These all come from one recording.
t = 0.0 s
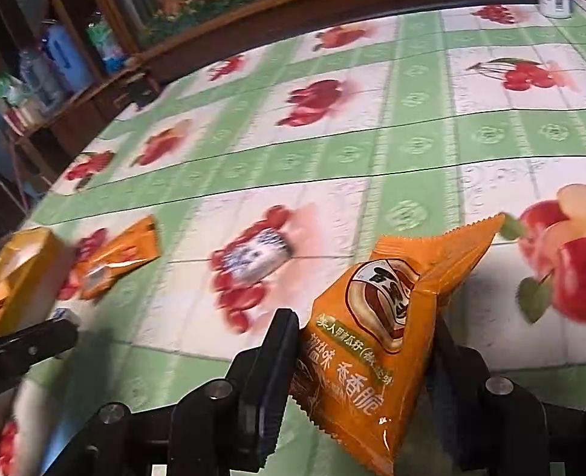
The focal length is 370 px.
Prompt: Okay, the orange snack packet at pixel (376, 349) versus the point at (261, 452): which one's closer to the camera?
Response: The point at (261, 452)

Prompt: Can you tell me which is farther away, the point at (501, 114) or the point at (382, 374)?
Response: The point at (501, 114)

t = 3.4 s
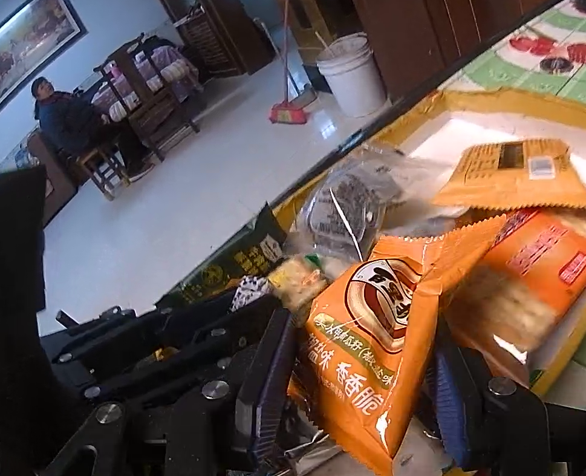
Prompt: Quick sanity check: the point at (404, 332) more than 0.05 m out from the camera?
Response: Yes

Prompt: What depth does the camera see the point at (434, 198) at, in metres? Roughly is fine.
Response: 0.19 m

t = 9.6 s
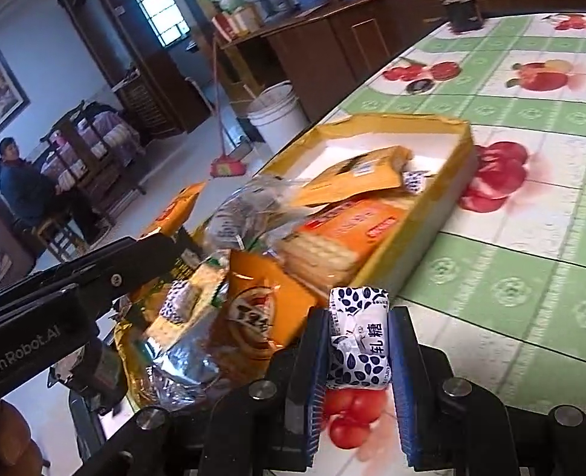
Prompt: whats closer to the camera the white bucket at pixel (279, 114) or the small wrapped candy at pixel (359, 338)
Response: The small wrapped candy

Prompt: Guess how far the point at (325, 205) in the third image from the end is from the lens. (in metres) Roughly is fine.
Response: 0.24 m

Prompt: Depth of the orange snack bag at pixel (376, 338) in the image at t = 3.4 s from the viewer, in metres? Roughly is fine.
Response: 0.10 m

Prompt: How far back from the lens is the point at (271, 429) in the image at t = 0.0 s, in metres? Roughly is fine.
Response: 0.08 m

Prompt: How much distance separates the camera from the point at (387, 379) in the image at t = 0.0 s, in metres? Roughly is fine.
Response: 0.09 m

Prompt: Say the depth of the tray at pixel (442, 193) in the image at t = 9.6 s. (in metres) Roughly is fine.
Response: 0.23 m

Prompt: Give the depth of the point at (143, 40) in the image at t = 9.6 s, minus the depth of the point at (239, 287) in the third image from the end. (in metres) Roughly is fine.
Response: 2.89 m

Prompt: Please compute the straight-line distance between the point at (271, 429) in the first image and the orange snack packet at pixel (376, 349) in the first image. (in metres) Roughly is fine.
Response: 0.04 m

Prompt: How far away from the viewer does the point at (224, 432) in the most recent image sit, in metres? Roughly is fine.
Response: 0.07 m

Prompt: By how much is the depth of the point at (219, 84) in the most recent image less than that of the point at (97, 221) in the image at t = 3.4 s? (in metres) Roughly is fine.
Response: 0.46 m

